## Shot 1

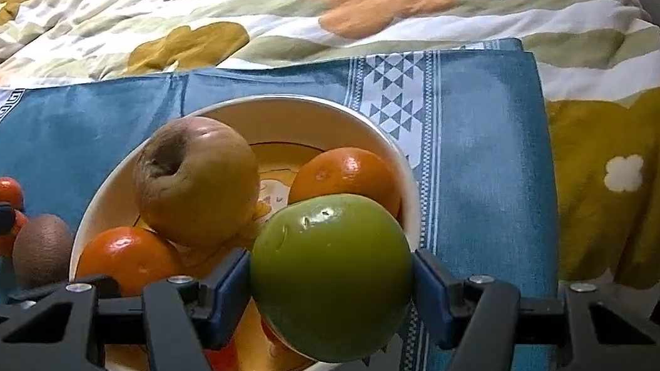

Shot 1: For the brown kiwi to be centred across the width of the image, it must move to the right.
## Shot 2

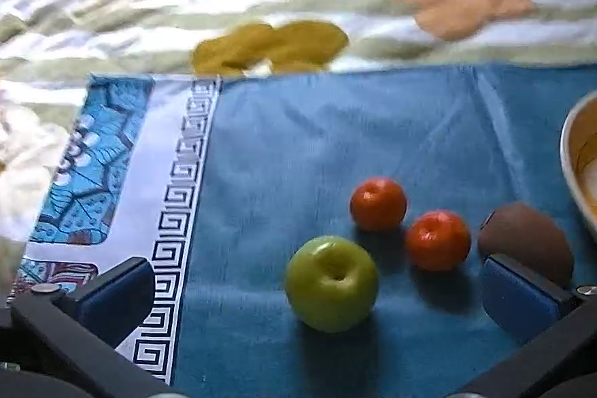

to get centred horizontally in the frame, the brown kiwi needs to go left.
